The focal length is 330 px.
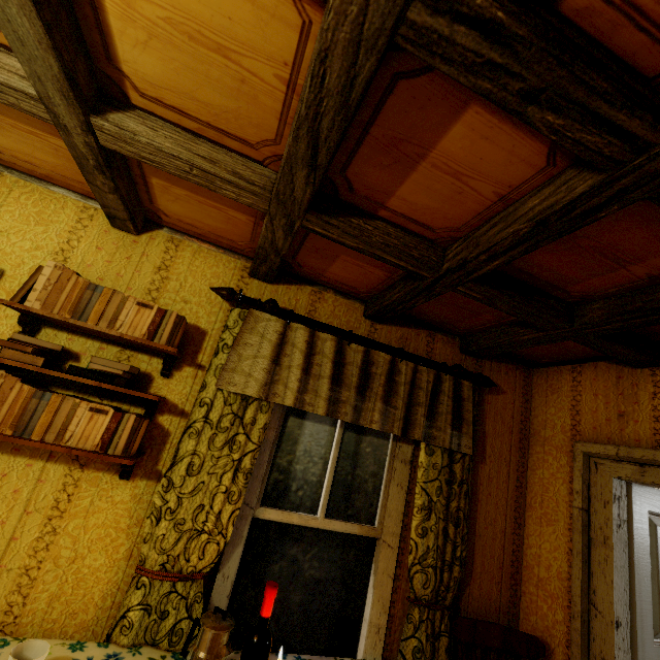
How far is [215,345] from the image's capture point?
79.1 inches

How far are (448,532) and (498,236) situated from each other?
6.05ft

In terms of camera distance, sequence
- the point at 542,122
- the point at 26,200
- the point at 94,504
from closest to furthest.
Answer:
the point at 542,122 < the point at 94,504 < the point at 26,200

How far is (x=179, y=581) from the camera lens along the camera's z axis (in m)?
1.58

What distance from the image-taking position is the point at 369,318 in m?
2.37

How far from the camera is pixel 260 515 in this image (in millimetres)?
1921

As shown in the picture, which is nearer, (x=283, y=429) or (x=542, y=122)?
(x=542, y=122)

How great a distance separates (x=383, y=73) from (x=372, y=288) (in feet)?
4.43

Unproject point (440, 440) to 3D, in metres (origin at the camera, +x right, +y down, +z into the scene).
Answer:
(0.72, 0.72, 2.15)

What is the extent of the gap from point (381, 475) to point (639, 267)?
1.80 meters

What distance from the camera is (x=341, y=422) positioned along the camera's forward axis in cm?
220

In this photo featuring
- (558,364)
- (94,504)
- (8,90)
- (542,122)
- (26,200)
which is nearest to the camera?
(542,122)

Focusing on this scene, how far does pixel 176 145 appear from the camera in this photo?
126cm

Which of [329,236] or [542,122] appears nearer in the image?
[542,122]

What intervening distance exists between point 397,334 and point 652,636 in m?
2.22

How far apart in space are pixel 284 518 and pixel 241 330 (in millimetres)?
1141

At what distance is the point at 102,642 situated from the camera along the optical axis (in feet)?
4.77

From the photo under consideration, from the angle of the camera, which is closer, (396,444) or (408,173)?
(408,173)

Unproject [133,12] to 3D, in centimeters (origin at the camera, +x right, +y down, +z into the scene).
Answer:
(-55, -89, 92)

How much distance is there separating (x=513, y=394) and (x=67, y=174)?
3.34m

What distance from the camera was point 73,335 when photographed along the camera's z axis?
70.1 inches

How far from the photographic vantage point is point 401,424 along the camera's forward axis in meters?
2.10

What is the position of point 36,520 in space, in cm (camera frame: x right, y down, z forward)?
(-140, 91, 158)
